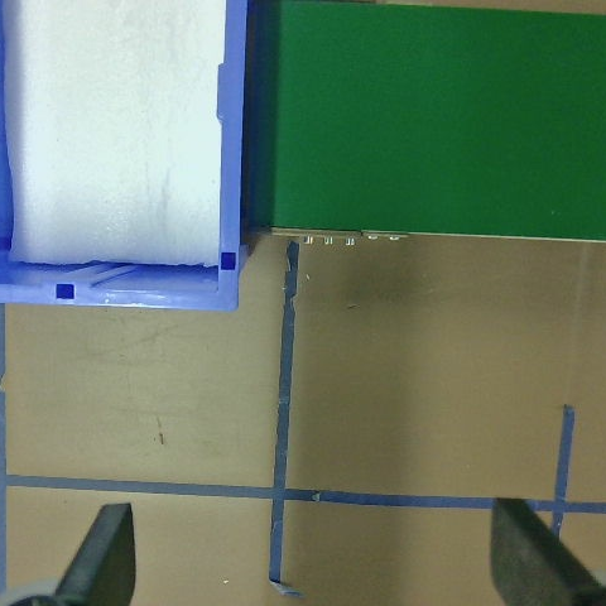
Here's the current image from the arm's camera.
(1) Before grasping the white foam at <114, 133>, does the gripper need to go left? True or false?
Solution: true
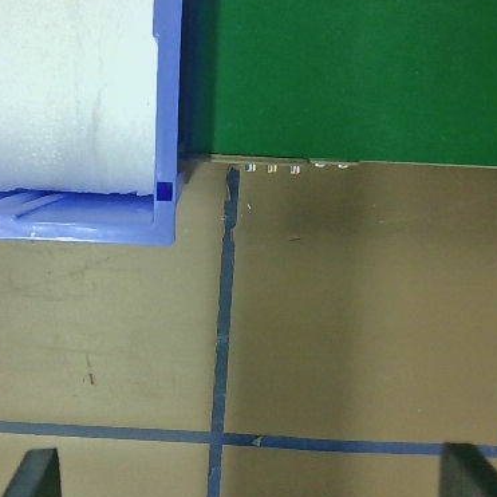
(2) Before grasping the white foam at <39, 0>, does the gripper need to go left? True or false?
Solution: true
